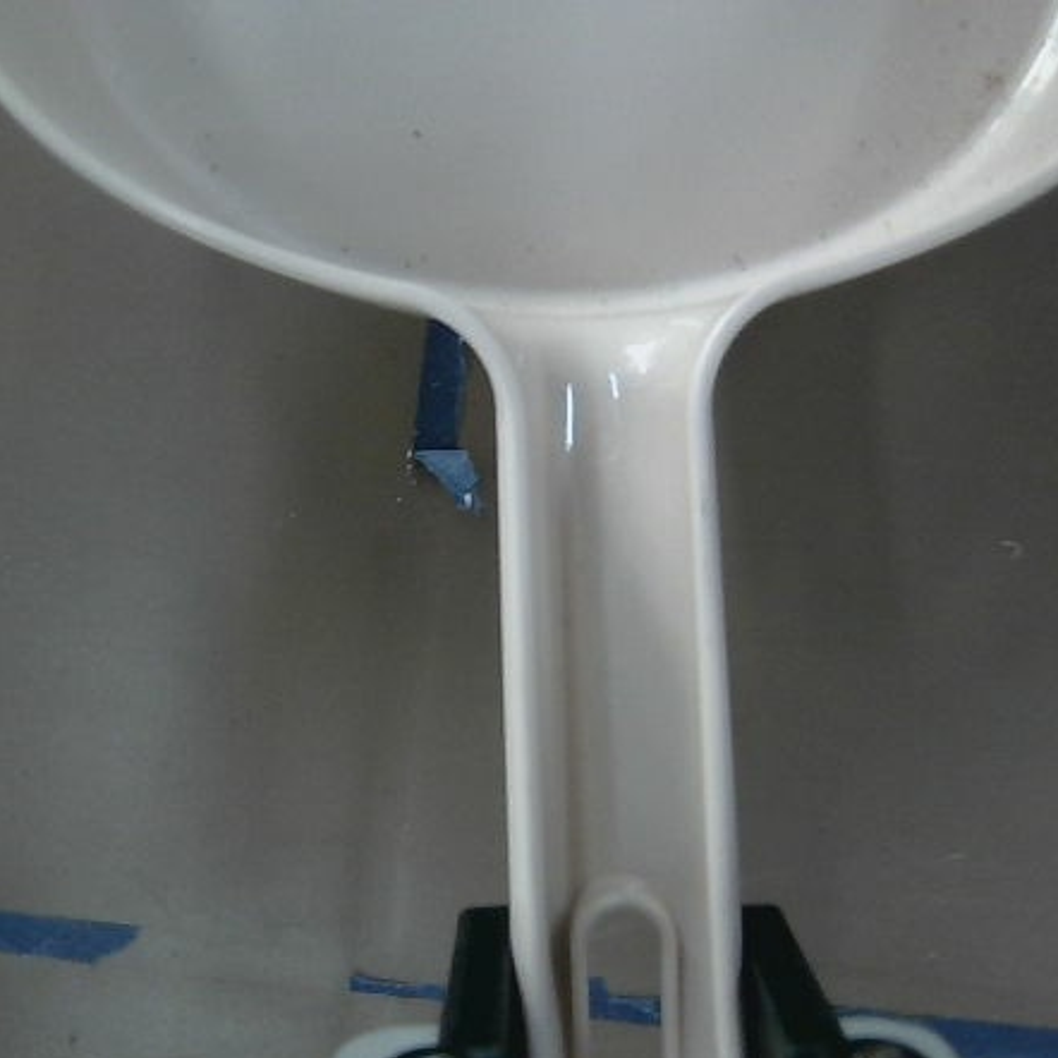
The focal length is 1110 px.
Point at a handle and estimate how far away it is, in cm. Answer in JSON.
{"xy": [618, 767], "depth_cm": 15.5}
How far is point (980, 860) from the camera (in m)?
0.258
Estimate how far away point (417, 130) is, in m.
0.216
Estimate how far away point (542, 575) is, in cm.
15.6
